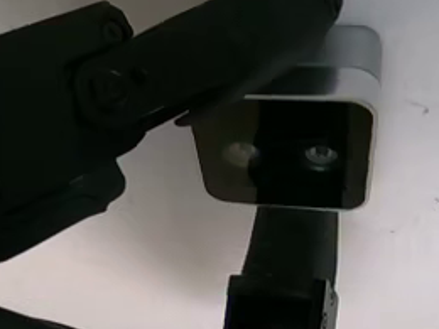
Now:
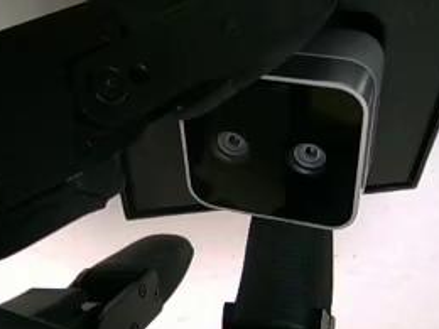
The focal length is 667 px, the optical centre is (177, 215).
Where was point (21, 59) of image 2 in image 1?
on the gripper
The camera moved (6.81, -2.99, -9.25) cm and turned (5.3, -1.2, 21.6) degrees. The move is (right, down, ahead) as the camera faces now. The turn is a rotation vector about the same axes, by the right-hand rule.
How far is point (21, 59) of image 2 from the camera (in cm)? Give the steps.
Same point in image 1: it moves with the camera, so can't triangulate
Estimated depth ≈ 8.3 cm
